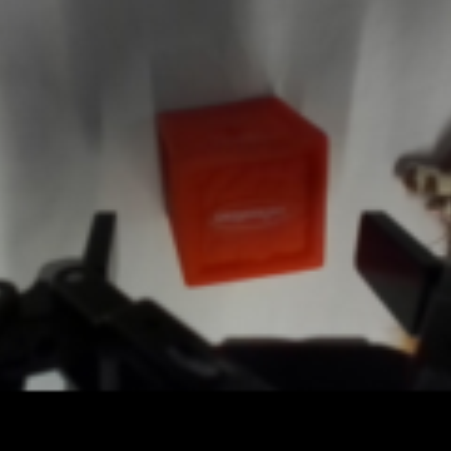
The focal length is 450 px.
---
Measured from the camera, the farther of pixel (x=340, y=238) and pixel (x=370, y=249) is pixel (x=340, y=238).
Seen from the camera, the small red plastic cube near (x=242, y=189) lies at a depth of 6 in.
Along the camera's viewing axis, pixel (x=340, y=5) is 7 in out.
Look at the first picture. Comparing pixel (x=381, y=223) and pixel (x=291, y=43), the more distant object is pixel (x=291, y=43).
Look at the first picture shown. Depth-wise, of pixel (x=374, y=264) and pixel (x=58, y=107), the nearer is pixel (x=374, y=264).
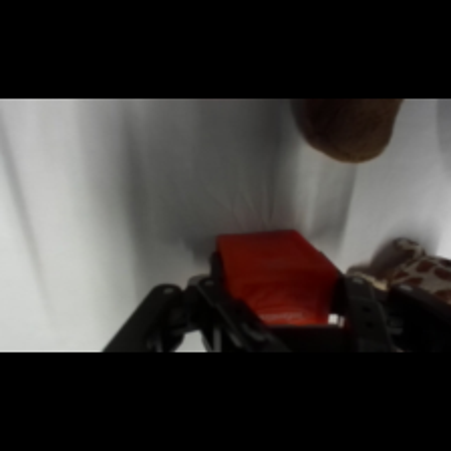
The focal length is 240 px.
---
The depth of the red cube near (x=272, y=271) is 5 in.
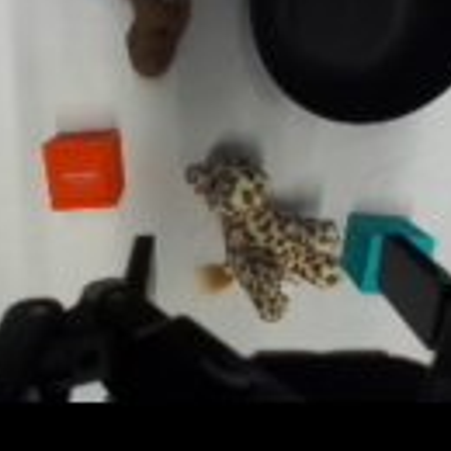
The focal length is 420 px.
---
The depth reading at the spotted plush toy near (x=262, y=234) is 14 in.
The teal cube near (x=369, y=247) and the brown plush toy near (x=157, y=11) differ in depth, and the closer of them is the brown plush toy.
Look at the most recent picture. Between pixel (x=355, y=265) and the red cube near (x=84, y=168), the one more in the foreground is the red cube near (x=84, y=168).
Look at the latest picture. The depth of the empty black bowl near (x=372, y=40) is 14 in.
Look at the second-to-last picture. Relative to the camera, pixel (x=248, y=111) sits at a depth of 5 in.
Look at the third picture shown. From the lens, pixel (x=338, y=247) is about 17 in away.
